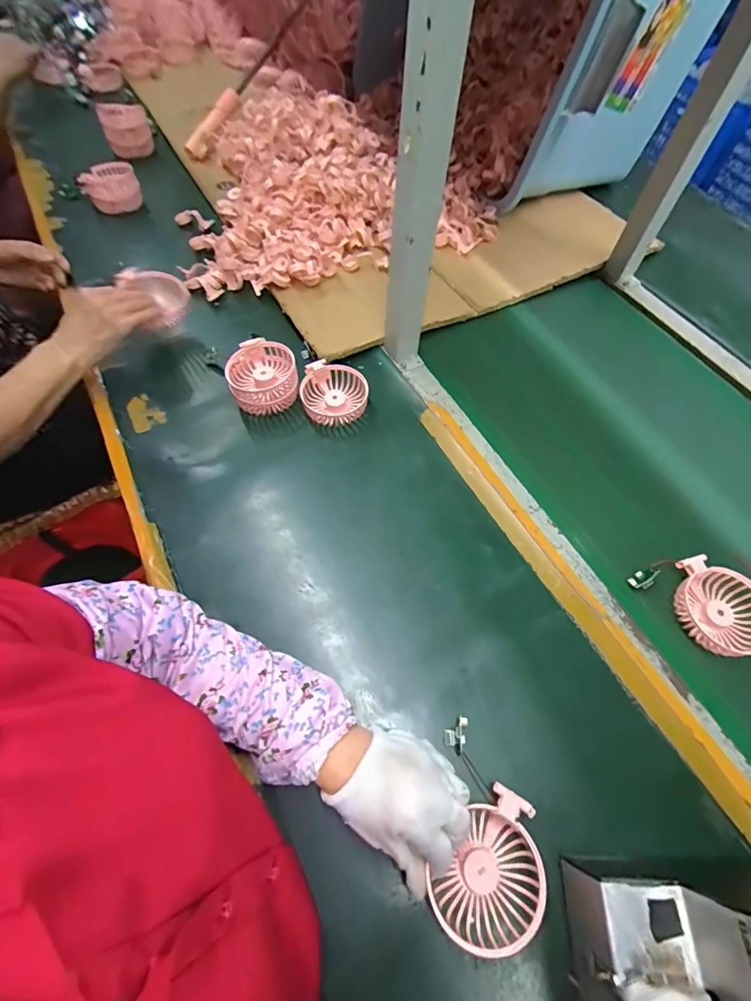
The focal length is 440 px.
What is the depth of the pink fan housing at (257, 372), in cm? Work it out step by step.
Endpoints: (261, 338), (261, 416)
True size ≈ 10.8 cm
Size in the image = 416 - 338 = 78 px
Distance = focal length · true size / size in the image = 440 · 10.8 / 78 = 60.9 cm
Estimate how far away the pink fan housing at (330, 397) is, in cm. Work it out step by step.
Endpoints: (299, 393), (369, 393)
True size ≈ 9.8 cm
Size in the image = 369 - 299 = 70 px
Distance = focal length · true size / size in the image = 440 · 9.8 / 70 = 61.6 cm
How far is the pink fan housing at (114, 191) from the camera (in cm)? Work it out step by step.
Endpoints: (79, 187), (141, 187)
True size ≈ 10.7 cm
Size in the image = 141 - 79 = 62 px
Distance = focal length · true size / size in the image = 440 · 10.7 / 62 = 75.9 cm
